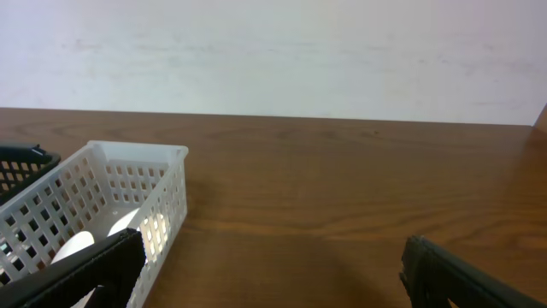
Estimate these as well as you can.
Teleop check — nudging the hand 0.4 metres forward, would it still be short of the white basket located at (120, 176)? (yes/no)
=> no
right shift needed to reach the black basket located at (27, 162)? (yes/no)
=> no
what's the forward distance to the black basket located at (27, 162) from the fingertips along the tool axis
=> 20.1 centimetres
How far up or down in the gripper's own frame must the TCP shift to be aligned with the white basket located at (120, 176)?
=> down: 9.3 centimetres
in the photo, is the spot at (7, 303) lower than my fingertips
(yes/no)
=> yes
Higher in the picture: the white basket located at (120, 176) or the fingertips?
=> the white basket located at (120, 176)
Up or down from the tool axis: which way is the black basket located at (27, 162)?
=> down
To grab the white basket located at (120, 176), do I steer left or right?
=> left
